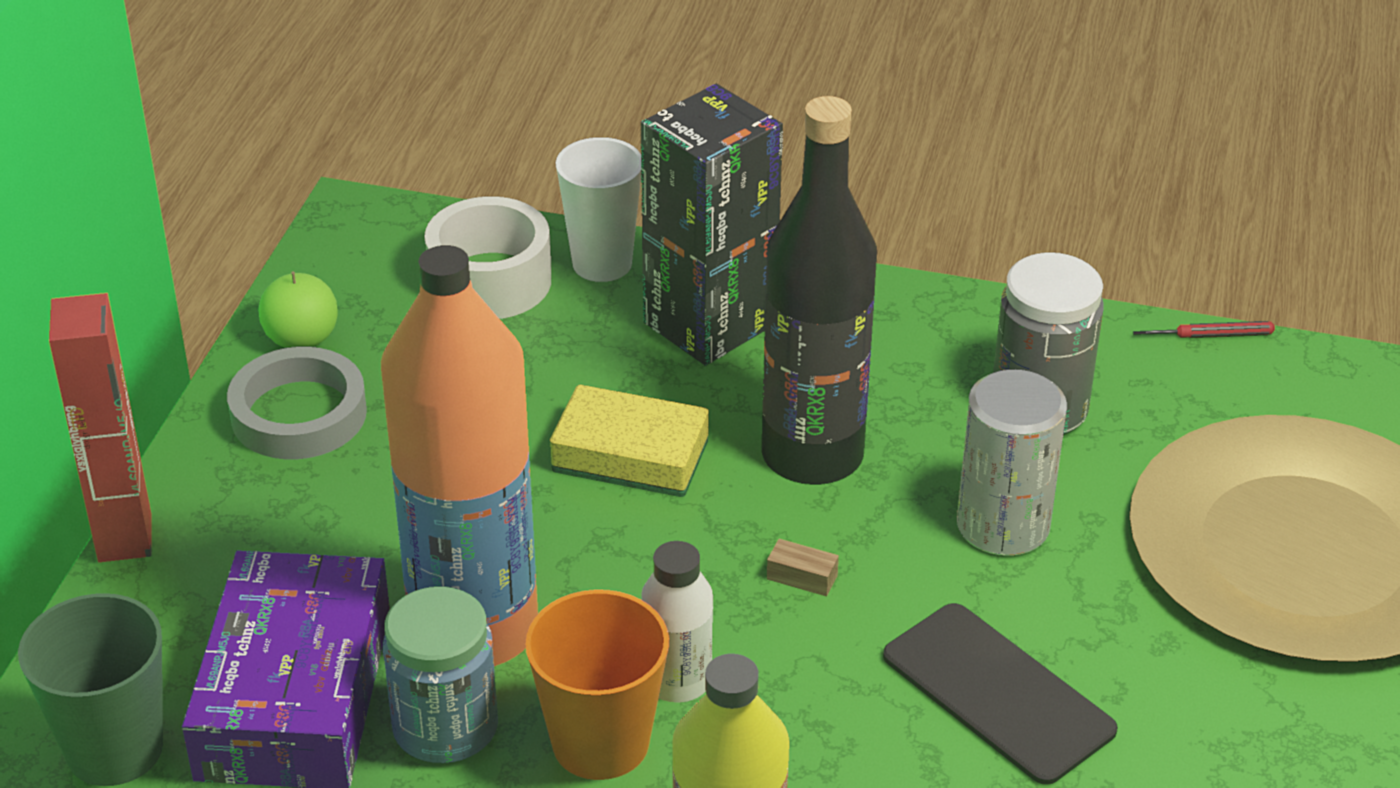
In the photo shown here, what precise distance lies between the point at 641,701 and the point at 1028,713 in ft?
0.866

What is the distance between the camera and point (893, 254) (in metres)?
3.522

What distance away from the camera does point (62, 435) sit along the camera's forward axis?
6.602ft

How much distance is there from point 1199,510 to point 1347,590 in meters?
0.119

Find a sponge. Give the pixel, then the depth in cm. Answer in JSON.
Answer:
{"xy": [629, 440], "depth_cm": 174.3}

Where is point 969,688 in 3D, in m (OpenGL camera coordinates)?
(0.178, -0.194, -1.594)

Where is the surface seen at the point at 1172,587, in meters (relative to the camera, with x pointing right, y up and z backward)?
(0.323, -0.132, -1.655)

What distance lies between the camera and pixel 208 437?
1.792 meters

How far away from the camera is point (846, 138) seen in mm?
1594

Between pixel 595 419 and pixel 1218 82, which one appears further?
pixel 1218 82

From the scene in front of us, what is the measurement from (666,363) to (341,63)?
2.176 metres

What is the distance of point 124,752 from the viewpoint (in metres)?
1.518

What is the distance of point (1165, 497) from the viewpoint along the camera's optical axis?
5.670ft

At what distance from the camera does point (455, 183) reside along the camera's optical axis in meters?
3.652

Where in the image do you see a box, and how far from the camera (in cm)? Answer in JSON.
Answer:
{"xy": [101, 426], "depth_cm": 161.3}

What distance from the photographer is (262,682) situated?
60.42 inches

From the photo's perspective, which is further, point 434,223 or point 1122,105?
point 1122,105

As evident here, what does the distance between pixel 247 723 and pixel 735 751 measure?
13.18 inches

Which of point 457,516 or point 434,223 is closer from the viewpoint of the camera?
point 457,516
